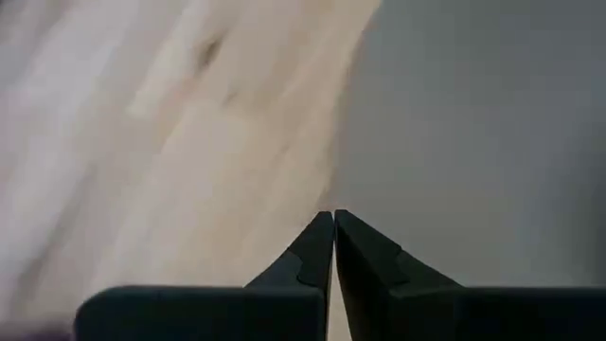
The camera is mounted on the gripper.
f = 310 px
Judging by eye, pixel 192,267 is twenty-one centimetres from the camera.
The depth of pixel 361,128 is twenty centimetres.
Judging by eye, pixel 188,162 is twenty-two centimetres from the camera.
Going straight from pixel 407,134 to pixel 188,162 covers fifteen centimetres.
Going straight from pixel 192,267 to pixel 205,94 covers twelve centimetres.
